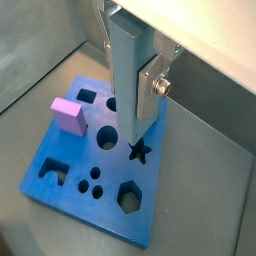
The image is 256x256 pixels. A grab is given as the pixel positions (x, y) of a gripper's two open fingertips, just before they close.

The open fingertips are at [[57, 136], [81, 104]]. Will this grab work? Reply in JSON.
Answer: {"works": true}

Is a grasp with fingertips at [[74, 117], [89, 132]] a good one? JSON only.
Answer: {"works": false, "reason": "finger_hits_object"}

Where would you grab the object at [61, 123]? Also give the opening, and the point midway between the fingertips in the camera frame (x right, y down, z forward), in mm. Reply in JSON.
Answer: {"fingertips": [[48, 130], [89, 109]], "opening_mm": 82, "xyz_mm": [-107, -12, 304]}

